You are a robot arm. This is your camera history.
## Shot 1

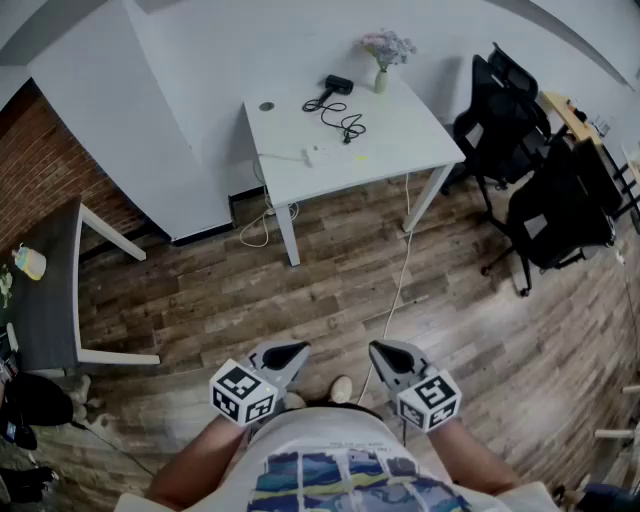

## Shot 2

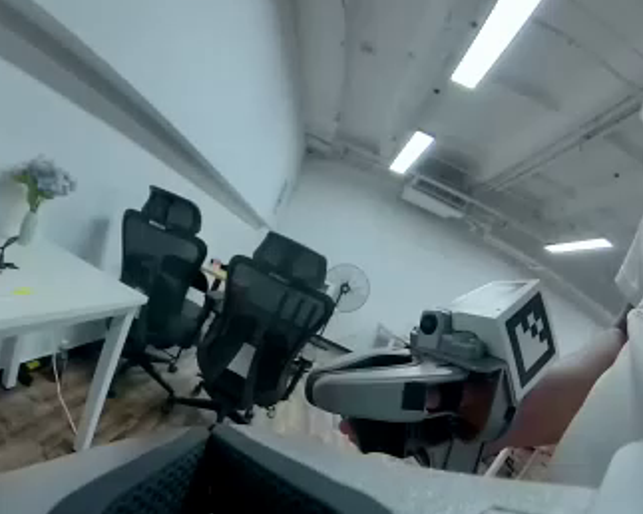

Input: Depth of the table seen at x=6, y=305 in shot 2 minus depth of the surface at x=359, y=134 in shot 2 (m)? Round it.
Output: -4.8m
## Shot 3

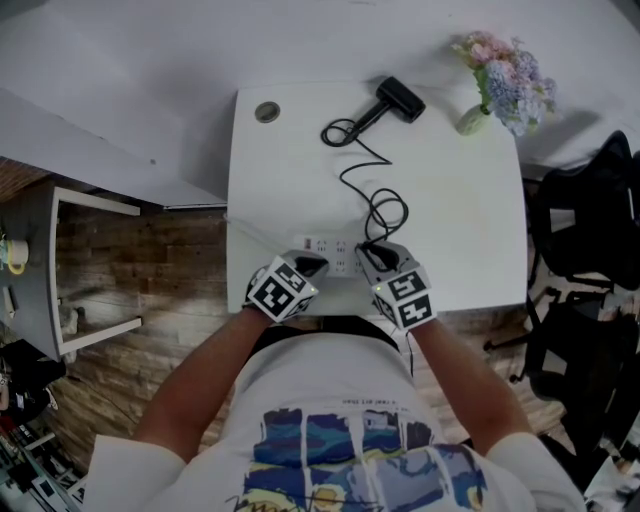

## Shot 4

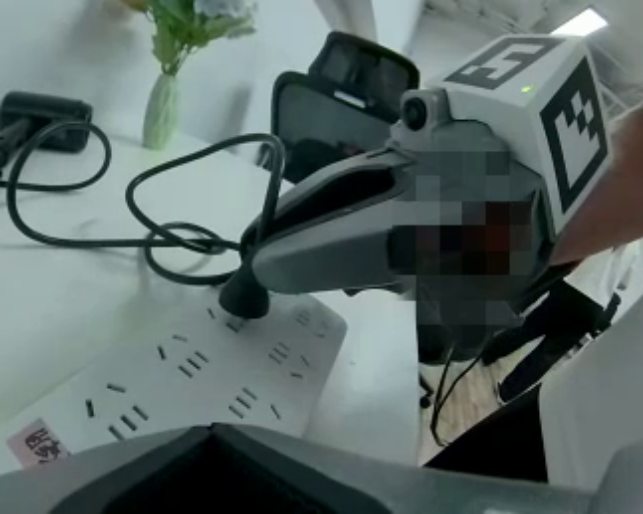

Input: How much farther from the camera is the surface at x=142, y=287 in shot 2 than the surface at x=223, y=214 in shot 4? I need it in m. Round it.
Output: 1.1m
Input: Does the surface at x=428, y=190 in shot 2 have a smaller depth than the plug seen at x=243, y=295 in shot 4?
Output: nope
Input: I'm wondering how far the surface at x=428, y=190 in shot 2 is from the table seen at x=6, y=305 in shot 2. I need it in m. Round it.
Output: 5.7m
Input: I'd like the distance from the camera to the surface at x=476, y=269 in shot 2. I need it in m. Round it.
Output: 5.8m
